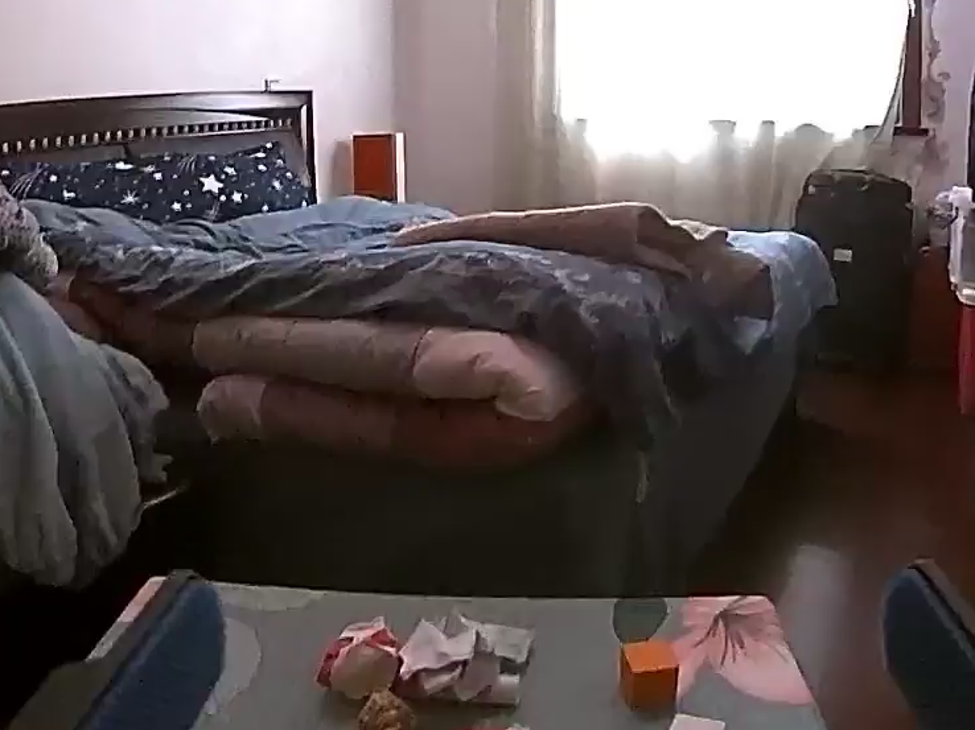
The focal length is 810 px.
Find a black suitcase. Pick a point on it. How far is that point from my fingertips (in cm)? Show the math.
Where the fingertips would meet: at (567, 566), depth ≈ 12.9 cm
Black suitcase: at (860, 219), depth ≈ 283.9 cm
Ahead = object depth − fingertip depth = 283.9 − 12.9 = 271.0 cm
Right of the fingertips ≈ 110.7 cm
Down from the fingertips ≈ -48.9 cm
Straight-line distance = √(ahead² + right² + down²) = √(271.0² + 110.7² + (-48.9)²) = 296.8 cm
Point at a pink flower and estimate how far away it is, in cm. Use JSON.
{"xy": [736, 635], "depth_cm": 62.9}
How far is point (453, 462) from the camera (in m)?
0.91
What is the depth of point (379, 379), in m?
0.95
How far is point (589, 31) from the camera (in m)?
3.38
